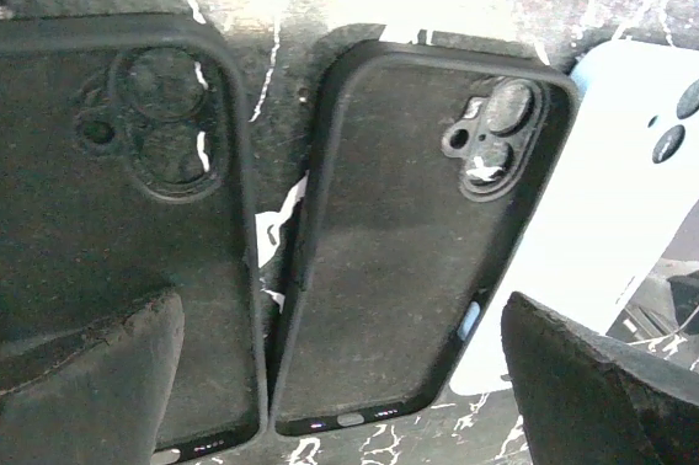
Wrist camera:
- In order to align with the black phone case at <406, 234>, should the arm translate left or right?
- Right.
- What's the distance from my viewpoint to the black phone case at <406, 234>?
- 17.2 centimeters.
